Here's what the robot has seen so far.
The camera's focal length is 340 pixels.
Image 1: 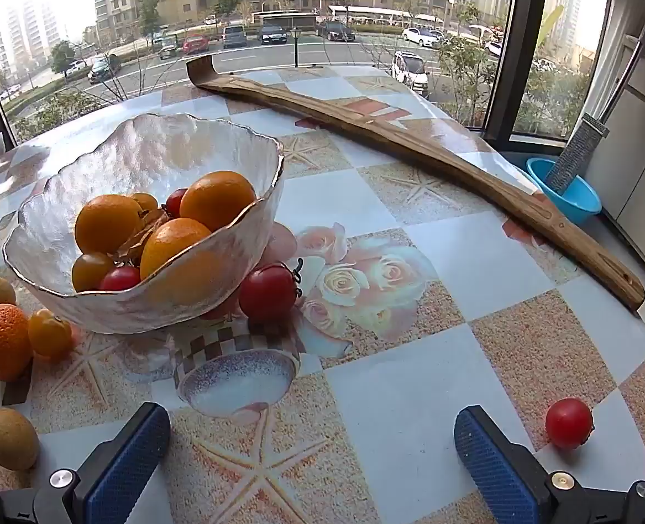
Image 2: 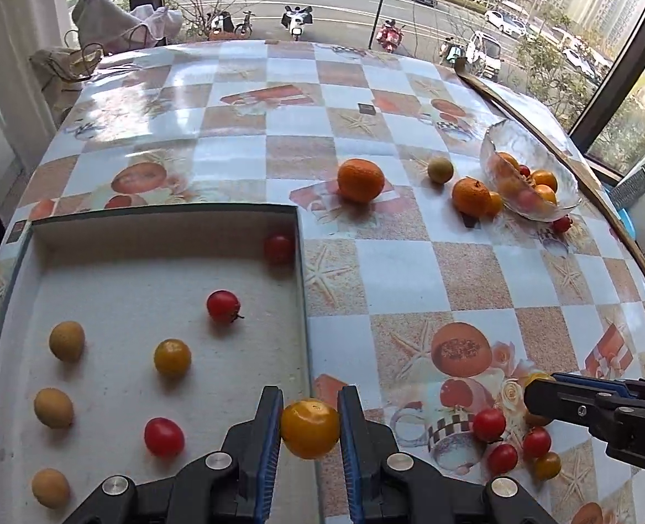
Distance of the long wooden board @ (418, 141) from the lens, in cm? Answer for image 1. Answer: 22.2 cm
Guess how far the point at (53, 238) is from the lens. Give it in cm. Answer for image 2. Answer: 20.5 cm
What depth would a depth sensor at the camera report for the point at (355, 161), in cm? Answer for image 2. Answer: 26.9 cm
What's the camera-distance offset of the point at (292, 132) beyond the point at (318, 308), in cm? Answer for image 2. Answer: 9.9 cm
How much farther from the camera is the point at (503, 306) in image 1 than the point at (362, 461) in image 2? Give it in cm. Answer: 7.3 cm
